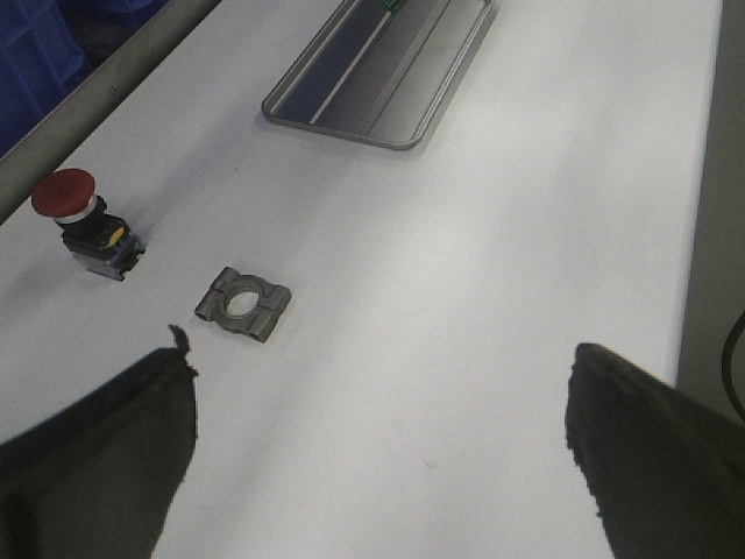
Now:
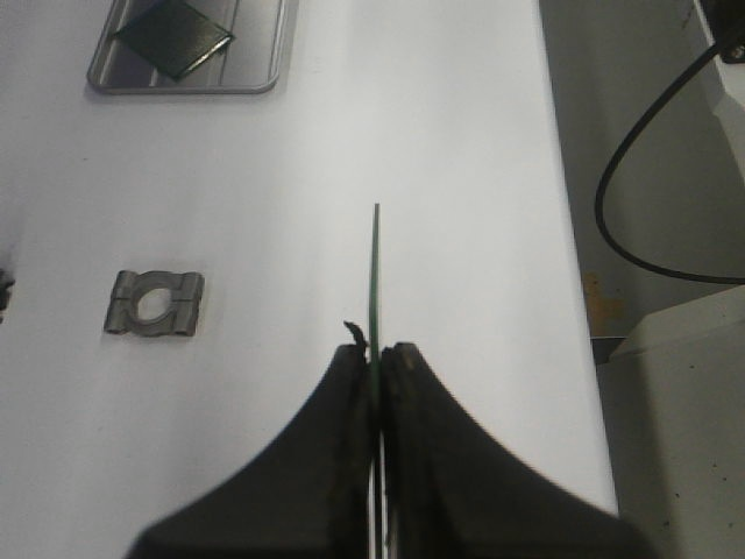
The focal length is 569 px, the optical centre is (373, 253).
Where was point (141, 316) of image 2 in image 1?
[229, 310]
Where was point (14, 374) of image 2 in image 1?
[113, 326]
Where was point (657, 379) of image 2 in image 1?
out of view
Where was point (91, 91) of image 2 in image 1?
[261, 116]
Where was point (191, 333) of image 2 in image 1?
[263, 339]
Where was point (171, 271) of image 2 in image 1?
[266, 280]
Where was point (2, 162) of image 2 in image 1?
[174, 155]
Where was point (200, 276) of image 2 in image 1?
[288, 292]
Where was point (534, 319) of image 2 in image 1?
hidden
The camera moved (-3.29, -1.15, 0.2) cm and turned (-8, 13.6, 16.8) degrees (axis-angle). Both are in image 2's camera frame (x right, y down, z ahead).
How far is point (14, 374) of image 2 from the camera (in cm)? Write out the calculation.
In image 1: (113, 326)
Lens distortion: small
With the camera's turn undone = (113, 326) rotated by (8, -13.6, -16.8) degrees = (-38, 354)
Disparity in x = -38 - 14 = -52 px
Pixels from centre = -38 - 373 = -411 px
Depth = (focal length * move right - pixels from centre * move ahead) / disparity = (569 * (-3.29) - (-411) * 0.2) / (-52) = (-1872.01 - (-82.2)) / (-52) = -1789.81 / (-52) = 34.4 cm
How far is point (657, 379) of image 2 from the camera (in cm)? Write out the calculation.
In image 1: out of view, so can't triangulate
Depth by eye ~ 76.3 cm
